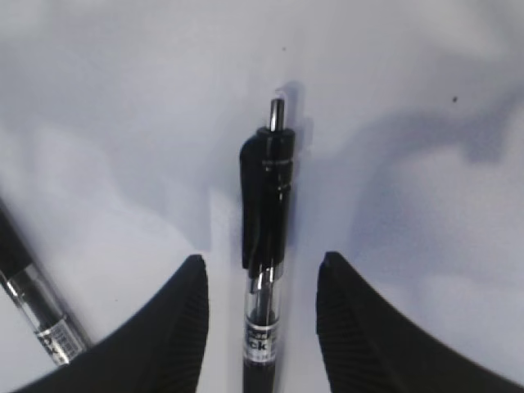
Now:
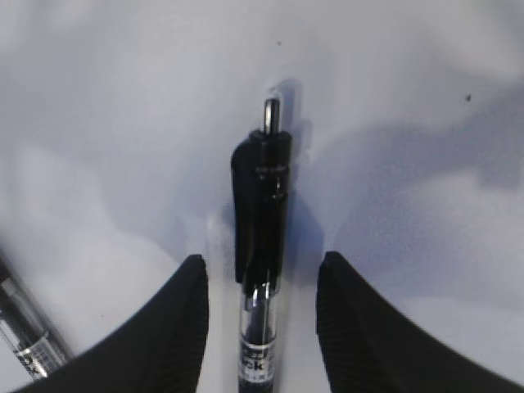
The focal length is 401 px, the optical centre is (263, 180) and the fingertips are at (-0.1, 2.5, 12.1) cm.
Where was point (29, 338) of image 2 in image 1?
[48, 320]
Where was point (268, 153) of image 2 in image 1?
[274, 147]
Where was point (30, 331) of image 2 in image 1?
[50, 313]
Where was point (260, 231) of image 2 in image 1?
[265, 218]
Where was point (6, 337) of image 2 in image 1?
[27, 318]
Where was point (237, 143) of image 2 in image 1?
[245, 139]
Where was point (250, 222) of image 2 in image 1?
[256, 210]
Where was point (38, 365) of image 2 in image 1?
[57, 346]
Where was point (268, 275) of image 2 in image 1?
[272, 262]
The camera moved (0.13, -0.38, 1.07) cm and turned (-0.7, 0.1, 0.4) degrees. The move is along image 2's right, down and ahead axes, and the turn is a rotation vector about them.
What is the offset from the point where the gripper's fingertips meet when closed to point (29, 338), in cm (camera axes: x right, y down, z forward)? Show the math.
In image 1: (48, 320)
Lens distortion: small
Corrected for the turn = (48, 320) rotated by (0.7, -0.1, -0.4) degrees = (49, 316)
Disparity in y = 316 − 338 = -22 px
Pixels from centre = 316 − 180 = 136 px
Depth = (focal length × move down − pixels from centre × move ahead) ÷ disparity = (401 × (-0.38) − 136 × 1.07) ÷ (-22) = (-152.38 − 145.52) ÷ (-22) = -297.9 ÷ (-22) = 13.5 cm
Right of the camera = (x − centre x) × depth ÷ focal length = (29 − 263) × 13.5 ÷ 401 = -7.9 cm
Down from the camera = (y − centre y) × depth ÷ focal length = (338 − 180) × 13.5 ÷ 401 = 5.3 cm
From the fingertips = (right, down, depth) − fingertips = (-7.9, 5.3, 13.5) − (-0.1, 2.5, 12.1) = (-7.8, 2.8, 1.4) cm
If I closed now, would that point be between the fingertips? no
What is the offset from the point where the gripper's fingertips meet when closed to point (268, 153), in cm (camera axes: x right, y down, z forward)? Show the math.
In image 1: (274, 147)
Lens distortion: small
Corrected for the turn = (274, 147) rotated by (0.7, -0.1, -0.4) degrees = (273, 142)
Disparity in y = 142 − 153 = -11 px
Pixels from centre = 142 − 180 = -38 px
Depth = (focal length × move down − pixels from centre × move ahead) ÷ disparity = (401 × (-0.38) − (-38) × 1.07) ÷ (-11) = (-152.38 − (-40.66)) ÷ (-11) = -111.72 ÷ (-11) = 10.2 cm
Right of the camera = (x − centre x) × depth ÷ focal length = (268 − 263) × 10.2 ÷ 401 = 0.1 cm
Down from the camera = (y − centre y) × depth ÷ focal length = (153 − 180) × 10.2 ÷ 401 = -0.7 cm
From the fingertips = (right, down, depth) − fingertips = (0.1, -0.7, 10.2) − (-0.1, 2.5, 12.1) = (0.2, -3.2, -1.9) cm
If I closed now, would that point be between the fingertips? no
